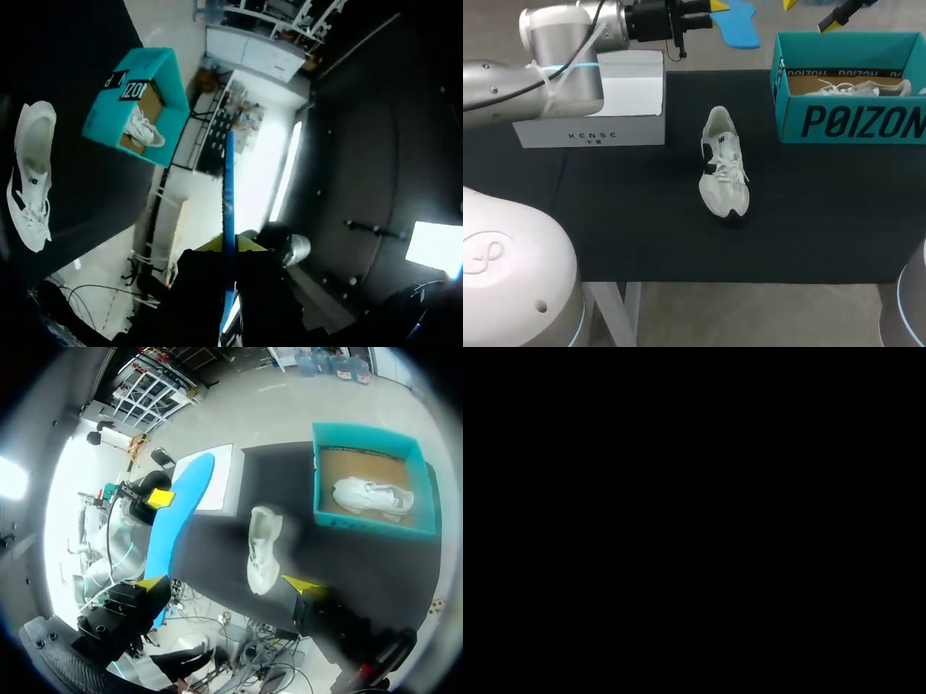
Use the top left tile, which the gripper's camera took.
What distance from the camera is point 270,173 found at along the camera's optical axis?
330.4cm

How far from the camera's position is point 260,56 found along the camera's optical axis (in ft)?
7.142

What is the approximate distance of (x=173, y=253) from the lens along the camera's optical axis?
8.554ft

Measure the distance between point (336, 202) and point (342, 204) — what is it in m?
0.189

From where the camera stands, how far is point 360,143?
1932mm

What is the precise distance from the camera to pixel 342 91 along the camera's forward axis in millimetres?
2412

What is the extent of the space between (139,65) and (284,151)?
3.483m

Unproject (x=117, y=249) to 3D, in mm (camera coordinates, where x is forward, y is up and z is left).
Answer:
(1638, -1092, 1709)

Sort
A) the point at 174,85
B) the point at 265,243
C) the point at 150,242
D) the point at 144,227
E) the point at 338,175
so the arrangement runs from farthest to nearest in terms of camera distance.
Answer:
the point at 150,242, the point at 144,227, the point at 338,175, the point at 174,85, the point at 265,243

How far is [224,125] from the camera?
112.48 inches

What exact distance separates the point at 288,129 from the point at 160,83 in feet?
11.632

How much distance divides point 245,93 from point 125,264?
4.381 meters

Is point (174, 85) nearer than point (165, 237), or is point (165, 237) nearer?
point (174, 85)

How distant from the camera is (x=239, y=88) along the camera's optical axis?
10.123 ft

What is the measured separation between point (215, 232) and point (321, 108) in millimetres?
3852

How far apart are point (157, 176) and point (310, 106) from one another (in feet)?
12.193

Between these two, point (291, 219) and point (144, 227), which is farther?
point (291, 219)

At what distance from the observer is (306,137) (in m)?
3.077

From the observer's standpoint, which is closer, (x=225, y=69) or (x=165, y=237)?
(x=225, y=69)

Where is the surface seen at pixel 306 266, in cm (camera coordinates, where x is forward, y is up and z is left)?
(223.1, -164.5, -137.8)

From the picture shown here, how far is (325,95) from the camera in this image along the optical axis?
2.873m

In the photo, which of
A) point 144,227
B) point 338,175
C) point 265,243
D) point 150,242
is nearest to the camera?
point 265,243

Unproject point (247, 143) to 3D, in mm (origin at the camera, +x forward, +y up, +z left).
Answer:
(3264, 738, -349)
